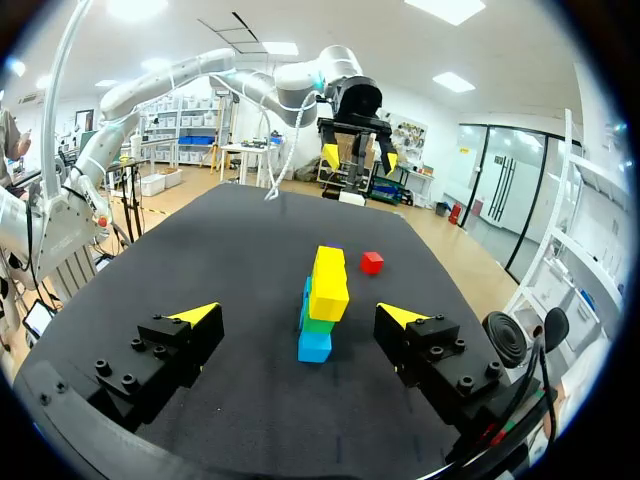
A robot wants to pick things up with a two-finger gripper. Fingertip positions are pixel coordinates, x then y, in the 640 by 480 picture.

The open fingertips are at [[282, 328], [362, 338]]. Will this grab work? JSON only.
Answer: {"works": false, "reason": "slips"}

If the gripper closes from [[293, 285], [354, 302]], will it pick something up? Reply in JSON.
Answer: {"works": true}

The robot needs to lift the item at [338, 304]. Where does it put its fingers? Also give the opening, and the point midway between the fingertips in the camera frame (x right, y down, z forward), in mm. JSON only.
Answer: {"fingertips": [[299, 282], [349, 299]], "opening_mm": 58, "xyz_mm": [19, 64, 228]}

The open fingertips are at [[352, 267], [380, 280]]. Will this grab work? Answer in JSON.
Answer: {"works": false, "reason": "slips"}

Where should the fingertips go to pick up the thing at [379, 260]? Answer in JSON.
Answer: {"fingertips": [[357, 260], [383, 272]]}

